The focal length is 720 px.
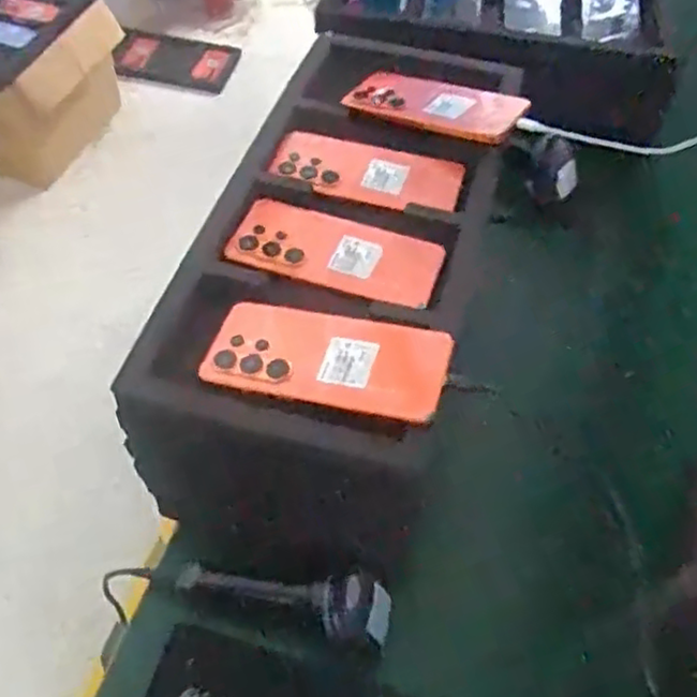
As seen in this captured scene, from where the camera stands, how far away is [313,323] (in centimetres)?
53.1

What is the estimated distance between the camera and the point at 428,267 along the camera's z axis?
0.579 meters

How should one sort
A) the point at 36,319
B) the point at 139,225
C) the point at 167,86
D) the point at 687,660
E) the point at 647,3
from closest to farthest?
the point at 687,660 → the point at 647,3 → the point at 36,319 → the point at 139,225 → the point at 167,86

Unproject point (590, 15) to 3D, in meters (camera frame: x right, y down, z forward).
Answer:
(0.328, -0.452, 0.983)

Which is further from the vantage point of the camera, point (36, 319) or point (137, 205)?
point (137, 205)

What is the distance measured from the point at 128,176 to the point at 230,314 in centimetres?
155.1

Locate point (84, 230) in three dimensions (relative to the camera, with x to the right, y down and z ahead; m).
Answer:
(-0.683, -0.306, 1.874)

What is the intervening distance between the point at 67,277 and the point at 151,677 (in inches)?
54.59

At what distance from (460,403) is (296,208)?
0.235m

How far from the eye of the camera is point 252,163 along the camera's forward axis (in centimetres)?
65.1

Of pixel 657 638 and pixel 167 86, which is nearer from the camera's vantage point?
pixel 657 638

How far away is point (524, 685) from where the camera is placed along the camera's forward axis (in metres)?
0.580

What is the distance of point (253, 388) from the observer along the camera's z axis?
1.632 ft

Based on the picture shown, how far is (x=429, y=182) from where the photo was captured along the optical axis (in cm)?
63.5

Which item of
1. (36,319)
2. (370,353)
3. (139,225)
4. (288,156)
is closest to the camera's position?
(370,353)

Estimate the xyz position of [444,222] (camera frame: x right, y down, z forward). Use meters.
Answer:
(0.080, -0.105, 0.606)

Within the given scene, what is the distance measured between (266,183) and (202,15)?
7.209ft

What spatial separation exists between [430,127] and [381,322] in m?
0.243

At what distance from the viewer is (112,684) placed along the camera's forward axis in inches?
22.74

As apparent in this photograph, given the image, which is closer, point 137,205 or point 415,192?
point 415,192

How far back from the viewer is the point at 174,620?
59.1 centimetres

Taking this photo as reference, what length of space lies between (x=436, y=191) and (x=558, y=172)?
1.143ft

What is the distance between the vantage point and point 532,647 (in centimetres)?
58.9
